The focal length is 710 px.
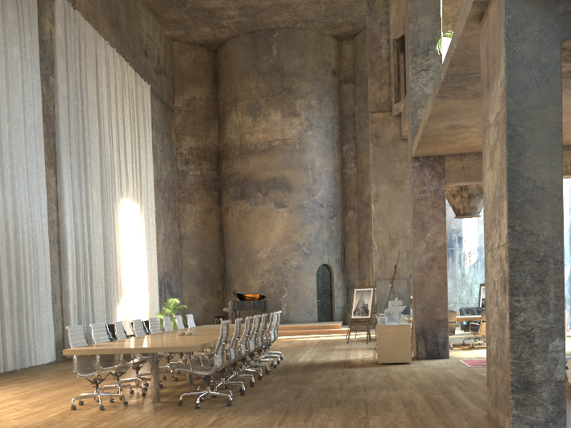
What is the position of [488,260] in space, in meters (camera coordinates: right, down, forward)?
(1.95, 0.46, 6.98)

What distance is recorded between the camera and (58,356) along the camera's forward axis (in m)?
15.8

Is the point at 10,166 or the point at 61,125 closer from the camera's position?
the point at 10,166

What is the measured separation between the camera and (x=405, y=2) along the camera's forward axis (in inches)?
583

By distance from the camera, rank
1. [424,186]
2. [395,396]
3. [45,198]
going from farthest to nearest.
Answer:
[45,198] → [424,186] → [395,396]

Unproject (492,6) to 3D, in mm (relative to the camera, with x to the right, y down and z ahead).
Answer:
(1819, -1791, 6819)

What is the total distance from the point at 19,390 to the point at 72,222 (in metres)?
7.02

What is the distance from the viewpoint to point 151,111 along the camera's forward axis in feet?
83.7

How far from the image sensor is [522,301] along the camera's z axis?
6030mm

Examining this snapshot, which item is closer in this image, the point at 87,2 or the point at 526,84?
the point at 526,84

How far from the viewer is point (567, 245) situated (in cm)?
2896

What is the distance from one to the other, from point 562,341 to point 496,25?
2.79m

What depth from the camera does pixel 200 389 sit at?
9.83 m

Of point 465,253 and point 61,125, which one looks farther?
point 465,253

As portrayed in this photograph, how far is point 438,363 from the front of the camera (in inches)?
498

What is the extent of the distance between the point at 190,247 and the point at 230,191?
2771 millimetres

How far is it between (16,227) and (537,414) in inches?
440

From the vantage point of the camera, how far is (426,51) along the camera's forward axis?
1419 centimetres

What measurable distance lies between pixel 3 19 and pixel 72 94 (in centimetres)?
329

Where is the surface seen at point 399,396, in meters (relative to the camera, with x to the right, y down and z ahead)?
(1.41, 2.23, 8.56)

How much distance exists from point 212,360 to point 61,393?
239cm

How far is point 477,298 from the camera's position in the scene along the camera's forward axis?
2733 centimetres

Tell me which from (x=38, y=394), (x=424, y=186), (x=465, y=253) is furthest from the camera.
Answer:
(x=465, y=253)
